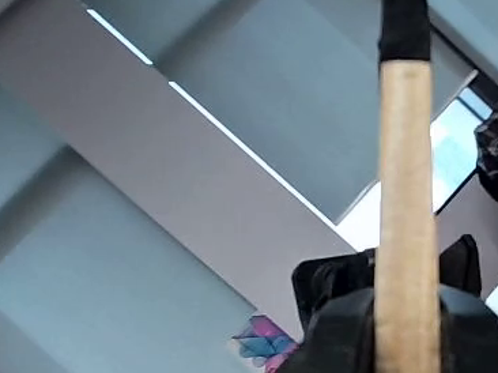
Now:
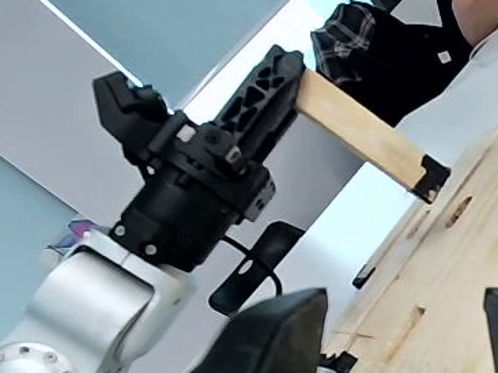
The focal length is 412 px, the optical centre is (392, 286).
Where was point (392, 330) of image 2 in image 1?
out of view
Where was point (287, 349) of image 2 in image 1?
on the gripper
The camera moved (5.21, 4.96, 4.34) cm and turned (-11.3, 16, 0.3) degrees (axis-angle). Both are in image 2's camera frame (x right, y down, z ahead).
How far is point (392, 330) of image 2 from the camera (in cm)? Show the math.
Match in image 1: out of view, so can't triangulate
Estimated depth ≈ 23.3 cm
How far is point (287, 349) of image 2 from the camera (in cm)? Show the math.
Match in image 1: it moves with the camera, so can't triangulate
Estimated depth ≈ 7.4 cm
